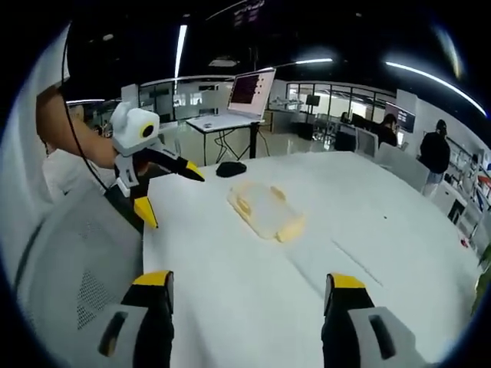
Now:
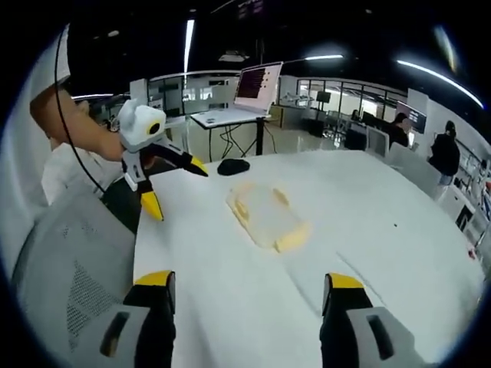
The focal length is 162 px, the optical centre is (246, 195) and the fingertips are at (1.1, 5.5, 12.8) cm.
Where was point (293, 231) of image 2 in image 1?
[292, 223]
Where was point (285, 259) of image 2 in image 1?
[285, 248]
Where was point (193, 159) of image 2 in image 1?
[188, 163]
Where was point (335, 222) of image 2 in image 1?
[329, 215]
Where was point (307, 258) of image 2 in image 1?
[306, 246]
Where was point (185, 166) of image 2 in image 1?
[179, 171]
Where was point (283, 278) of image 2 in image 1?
[286, 264]
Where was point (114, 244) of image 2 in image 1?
[121, 241]
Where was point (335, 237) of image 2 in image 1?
[330, 228]
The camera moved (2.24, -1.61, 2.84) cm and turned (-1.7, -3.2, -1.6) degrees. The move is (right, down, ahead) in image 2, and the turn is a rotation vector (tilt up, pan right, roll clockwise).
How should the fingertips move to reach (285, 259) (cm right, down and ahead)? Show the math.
Same point in image 1: (285, 248)
Lens distortion: too large to triangulate
Depth by eye ~ 24.6 cm
Right of the camera ~ 6.3 cm
Down from the camera ~ 10.6 cm
Offset = (right, down, depth) - fingertips = (6.3, 10.6, 24.6) - (1.1, 5.5, 12.8) = (5.2, 5.1, 11.8) cm
Would the fingertips close on that exact spot? no
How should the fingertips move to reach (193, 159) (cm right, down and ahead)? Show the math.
Same point in image 1: (188, 163)
Lens distortion: small
Corrected for the turn = (188, 163) rotated by (1.7, 3.2, 1.6) degrees = (199, 157)
Disparity in x = 199 - 193 = 6 px, too small to triangulate
Depth by eye ~ 29.2 cm
Right of the camera ~ -10.1 cm
Down from the camera ~ -6.9 cm
Offset = (right, down, depth) - fingertips = (-10.1, -6.9, 29.2) - (1.1, 5.5, 12.8) = (-11.2, -12.4, 16.4) cm
Would the fingertips close on that exact spot? no
